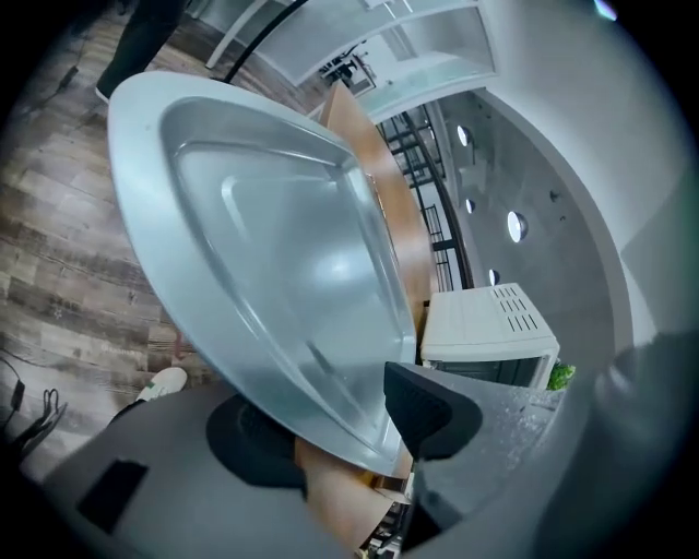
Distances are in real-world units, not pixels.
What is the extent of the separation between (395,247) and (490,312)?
256 mm

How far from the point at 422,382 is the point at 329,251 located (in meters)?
0.113

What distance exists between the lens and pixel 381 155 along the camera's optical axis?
373mm

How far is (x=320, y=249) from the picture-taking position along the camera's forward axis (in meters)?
0.131

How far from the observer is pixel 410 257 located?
1.316 ft

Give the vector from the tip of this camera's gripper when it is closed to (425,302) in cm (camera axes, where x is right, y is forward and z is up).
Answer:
(22.6, 36.1, -1.2)

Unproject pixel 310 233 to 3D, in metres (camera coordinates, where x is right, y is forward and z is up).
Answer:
(-0.030, 0.126, 0.038)

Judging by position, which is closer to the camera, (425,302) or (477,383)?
(477,383)

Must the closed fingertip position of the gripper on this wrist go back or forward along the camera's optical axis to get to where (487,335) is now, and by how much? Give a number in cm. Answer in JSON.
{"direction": "forward", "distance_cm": 13.4}

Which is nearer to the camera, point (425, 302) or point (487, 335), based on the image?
point (487, 335)

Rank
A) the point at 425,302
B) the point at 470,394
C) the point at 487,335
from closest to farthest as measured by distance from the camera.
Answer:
the point at 470,394, the point at 487,335, the point at 425,302

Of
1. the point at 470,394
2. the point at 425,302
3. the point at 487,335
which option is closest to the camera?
the point at 470,394

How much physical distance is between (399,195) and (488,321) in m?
0.388

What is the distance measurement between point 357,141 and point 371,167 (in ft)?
0.188

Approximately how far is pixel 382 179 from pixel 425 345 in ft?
1.181

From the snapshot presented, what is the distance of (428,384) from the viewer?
0.198ft

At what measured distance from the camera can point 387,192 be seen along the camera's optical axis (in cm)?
33.5

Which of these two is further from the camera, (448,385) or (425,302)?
(425,302)

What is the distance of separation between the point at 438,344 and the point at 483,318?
0.121 m

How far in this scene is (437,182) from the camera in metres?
1.193

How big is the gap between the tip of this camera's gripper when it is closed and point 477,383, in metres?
0.075

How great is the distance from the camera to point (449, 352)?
10.12 inches

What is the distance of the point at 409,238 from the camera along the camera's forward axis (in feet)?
1.415

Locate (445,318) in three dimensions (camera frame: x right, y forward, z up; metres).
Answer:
(0.223, 0.344, -0.085)

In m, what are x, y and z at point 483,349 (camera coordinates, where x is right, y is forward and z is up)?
(0.232, 0.225, -0.118)

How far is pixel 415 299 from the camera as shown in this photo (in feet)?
1.277
